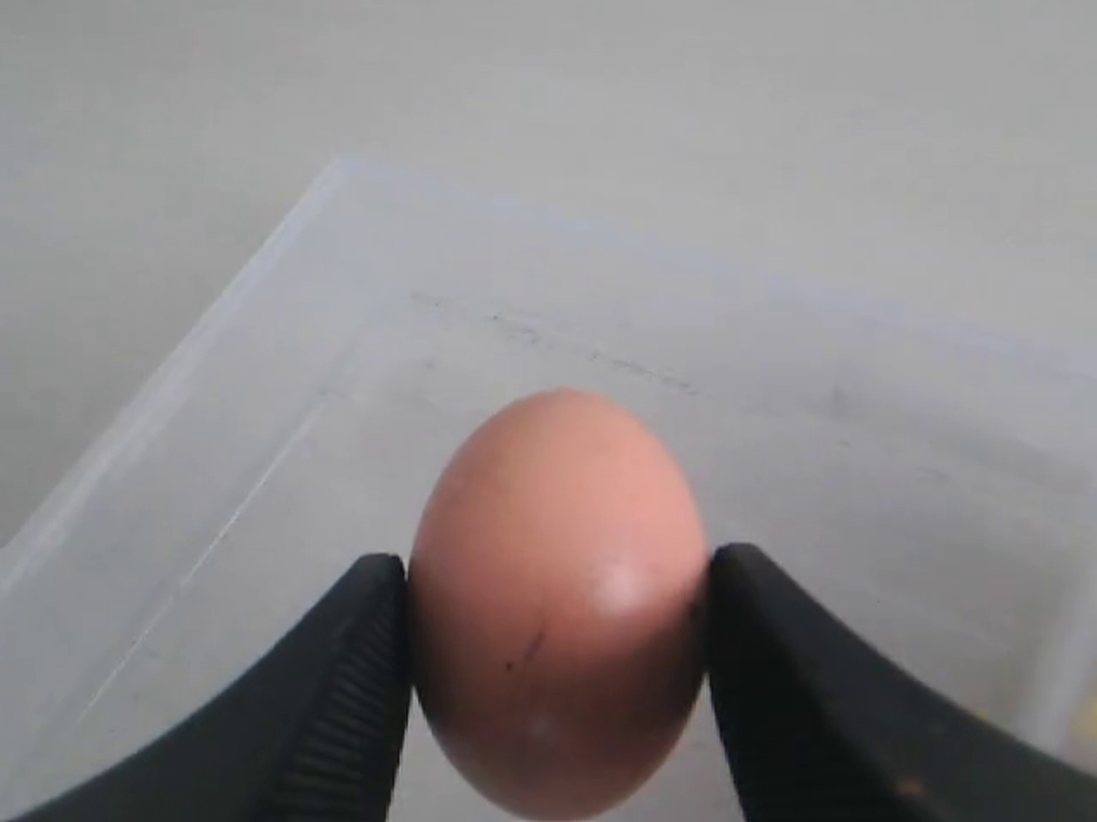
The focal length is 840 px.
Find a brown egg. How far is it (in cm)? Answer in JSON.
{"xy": [561, 555], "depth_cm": 10.2}
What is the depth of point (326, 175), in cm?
26.6
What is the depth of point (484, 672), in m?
0.10
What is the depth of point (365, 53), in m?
0.40
